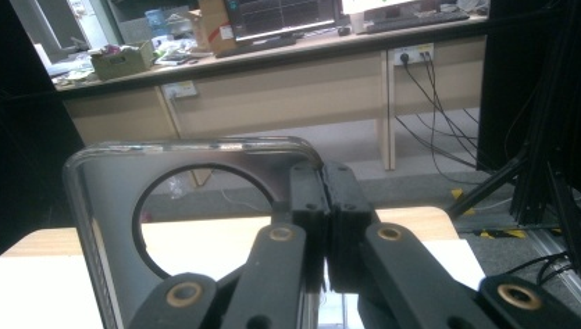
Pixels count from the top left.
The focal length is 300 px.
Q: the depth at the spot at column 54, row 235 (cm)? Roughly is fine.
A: Around 59 centimetres
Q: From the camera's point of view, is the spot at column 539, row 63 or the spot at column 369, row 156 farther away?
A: The spot at column 369, row 156
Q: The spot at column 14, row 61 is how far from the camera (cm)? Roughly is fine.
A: Around 114 centimetres
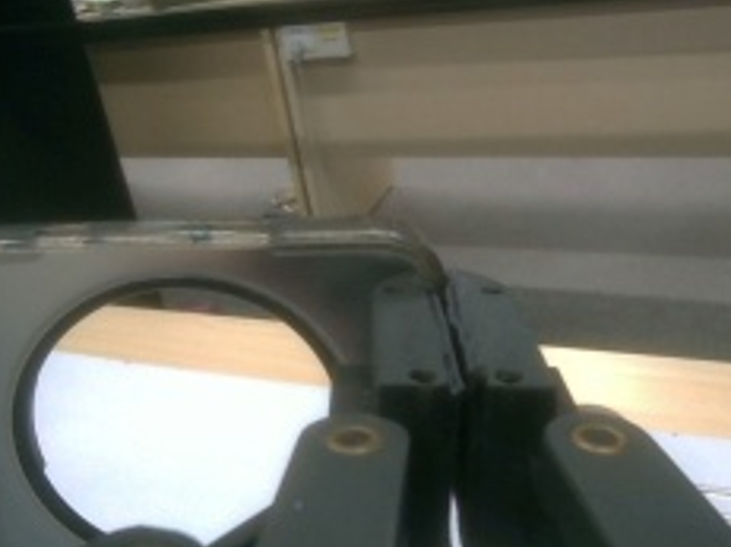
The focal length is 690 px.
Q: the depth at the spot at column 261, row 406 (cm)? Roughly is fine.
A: Around 48 centimetres
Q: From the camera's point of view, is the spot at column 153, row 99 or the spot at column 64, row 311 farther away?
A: The spot at column 153, row 99
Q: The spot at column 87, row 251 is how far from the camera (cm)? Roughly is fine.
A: Around 13 centimetres
